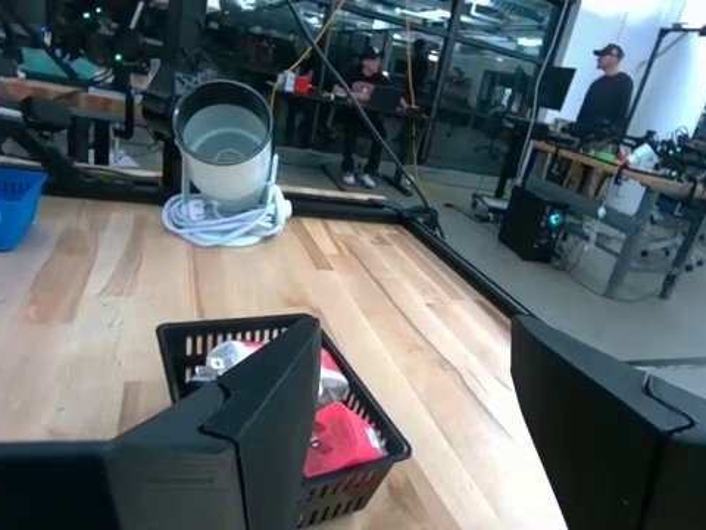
(1) What's the camera's distance to the spot at (371, 492)?
A: 0.490 meters B: 0.271 meters
Solution: B
(2) Of the two, the spot at (343, 451) and the spot at (319, 295), which one is farther back?
A: the spot at (319, 295) B: the spot at (343, 451)
Solution: A
(3) Pick the farther one: the spot at (514, 99) or the spot at (378, 246).
A: the spot at (378, 246) B: the spot at (514, 99)
Solution: B
(4) Hey, which is nearer the camera, the spot at (644, 290) or the spot at (496, 102)?
A: the spot at (644, 290) B: the spot at (496, 102)
Solution: A
